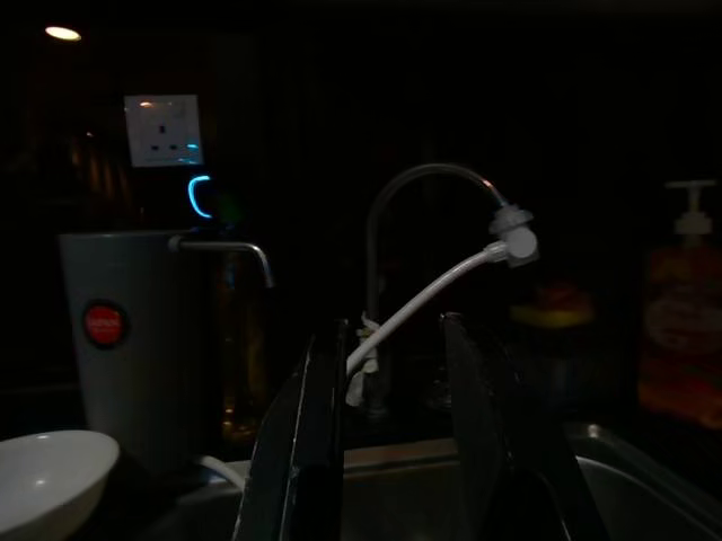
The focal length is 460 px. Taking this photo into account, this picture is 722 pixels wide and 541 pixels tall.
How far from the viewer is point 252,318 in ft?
1.72

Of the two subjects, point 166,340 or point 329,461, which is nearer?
point 329,461

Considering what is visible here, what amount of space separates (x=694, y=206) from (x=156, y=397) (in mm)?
616

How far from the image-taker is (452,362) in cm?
9.8

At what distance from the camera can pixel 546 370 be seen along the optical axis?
588 millimetres

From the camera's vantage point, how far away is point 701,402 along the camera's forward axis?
1.701ft

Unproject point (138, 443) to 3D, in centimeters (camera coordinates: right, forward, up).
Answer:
(-22.2, 44.5, -17.7)

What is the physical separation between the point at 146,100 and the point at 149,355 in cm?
31.0

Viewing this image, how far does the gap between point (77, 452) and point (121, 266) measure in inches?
6.97

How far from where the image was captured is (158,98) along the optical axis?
0.55 m

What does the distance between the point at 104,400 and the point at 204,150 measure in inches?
11.99

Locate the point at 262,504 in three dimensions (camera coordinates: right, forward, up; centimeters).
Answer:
(-1.4, 6.0, -3.2)

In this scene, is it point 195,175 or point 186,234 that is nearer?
point 186,234

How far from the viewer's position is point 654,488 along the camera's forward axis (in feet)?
1.51

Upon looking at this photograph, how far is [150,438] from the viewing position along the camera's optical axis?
0.45 metres

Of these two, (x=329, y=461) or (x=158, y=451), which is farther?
(x=158, y=451)

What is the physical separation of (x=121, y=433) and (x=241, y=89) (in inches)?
16.07

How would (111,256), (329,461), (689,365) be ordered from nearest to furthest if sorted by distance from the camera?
1. (329,461)
2. (111,256)
3. (689,365)

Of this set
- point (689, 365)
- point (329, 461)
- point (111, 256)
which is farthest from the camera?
point (689, 365)

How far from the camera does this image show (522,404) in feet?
0.24

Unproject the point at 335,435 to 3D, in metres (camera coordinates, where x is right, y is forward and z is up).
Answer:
(-0.004, 0.070, -0.027)

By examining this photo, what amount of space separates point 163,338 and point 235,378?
0.11 m

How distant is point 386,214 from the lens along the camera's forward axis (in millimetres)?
560
